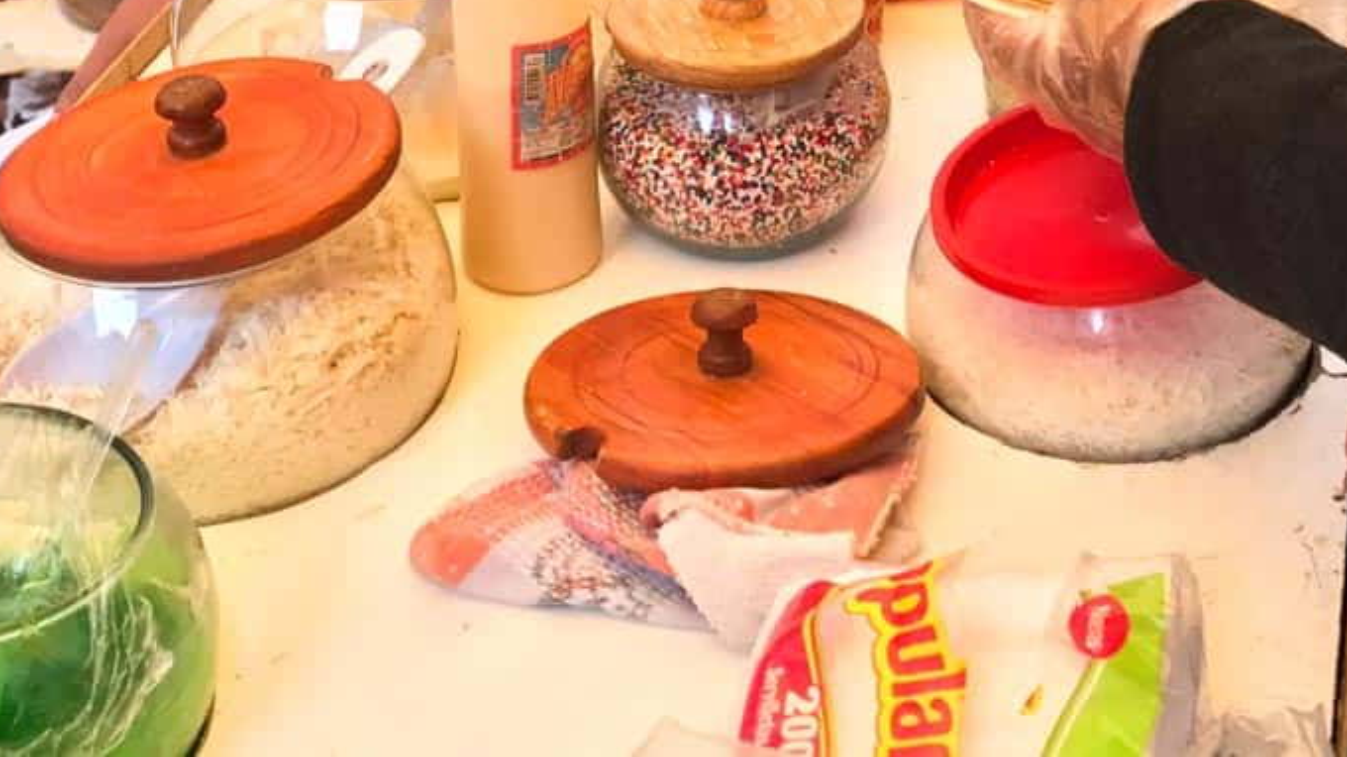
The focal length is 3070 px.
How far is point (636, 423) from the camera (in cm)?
113.7
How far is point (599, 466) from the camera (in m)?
1.124
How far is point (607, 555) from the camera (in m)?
1.115
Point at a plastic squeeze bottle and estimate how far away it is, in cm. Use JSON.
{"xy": [521, 70], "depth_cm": 119.3}
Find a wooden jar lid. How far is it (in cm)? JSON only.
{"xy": [195, 171], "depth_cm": 109.8}
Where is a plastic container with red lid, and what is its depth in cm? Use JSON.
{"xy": [1076, 312], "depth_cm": 117.9}
